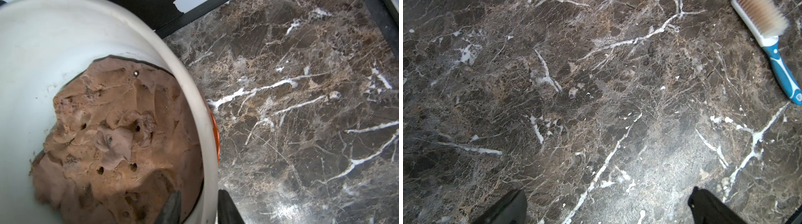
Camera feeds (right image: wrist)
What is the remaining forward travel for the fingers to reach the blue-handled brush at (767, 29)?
220 mm

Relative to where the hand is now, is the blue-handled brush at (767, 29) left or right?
Right

